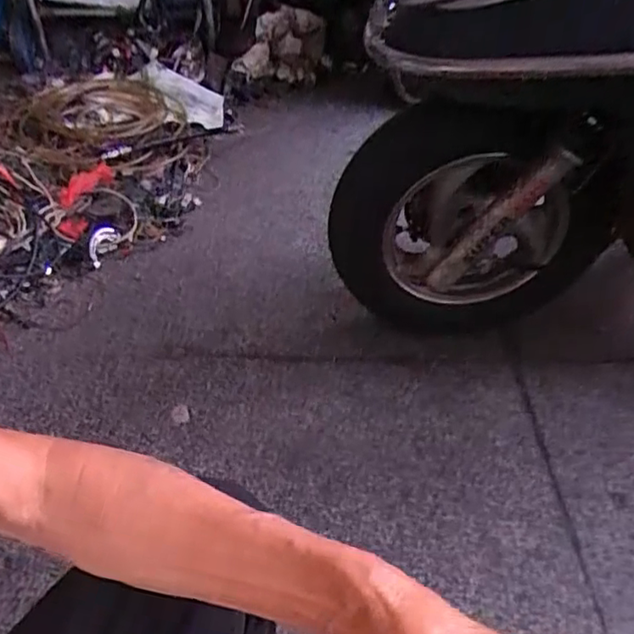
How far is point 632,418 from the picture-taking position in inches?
38.80

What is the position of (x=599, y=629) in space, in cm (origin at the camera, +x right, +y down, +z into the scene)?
(33.6, 37.4, 73.6)

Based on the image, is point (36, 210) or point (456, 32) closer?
point (456, 32)

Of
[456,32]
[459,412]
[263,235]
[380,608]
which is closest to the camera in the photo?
[380,608]

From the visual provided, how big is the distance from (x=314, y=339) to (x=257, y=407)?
7.06 inches

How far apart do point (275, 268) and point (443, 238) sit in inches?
14.45

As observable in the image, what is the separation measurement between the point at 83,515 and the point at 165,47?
184.4 cm

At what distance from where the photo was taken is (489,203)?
3.040ft

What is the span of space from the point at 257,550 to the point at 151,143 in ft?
4.311

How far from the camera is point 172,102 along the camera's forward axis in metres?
1.559

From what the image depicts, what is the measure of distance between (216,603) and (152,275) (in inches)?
39.04

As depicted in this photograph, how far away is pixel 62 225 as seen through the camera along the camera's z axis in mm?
1249

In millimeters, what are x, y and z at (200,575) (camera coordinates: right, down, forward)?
(-61, 135, 308)

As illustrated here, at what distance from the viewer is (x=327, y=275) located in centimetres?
114.4

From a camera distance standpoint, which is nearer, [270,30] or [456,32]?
[456,32]

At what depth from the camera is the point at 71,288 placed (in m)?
1.170

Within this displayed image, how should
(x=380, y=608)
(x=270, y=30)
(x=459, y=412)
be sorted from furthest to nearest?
(x=270, y=30) → (x=459, y=412) → (x=380, y=608)

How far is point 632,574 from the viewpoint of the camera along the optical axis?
803mm

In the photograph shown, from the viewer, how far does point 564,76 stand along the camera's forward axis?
2.132ft

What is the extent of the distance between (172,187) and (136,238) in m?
0.180

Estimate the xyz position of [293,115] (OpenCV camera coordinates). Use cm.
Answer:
(-7.0, -54.6, 170.5)

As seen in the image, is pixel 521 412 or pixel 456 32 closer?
pixel 456 32

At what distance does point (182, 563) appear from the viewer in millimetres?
308
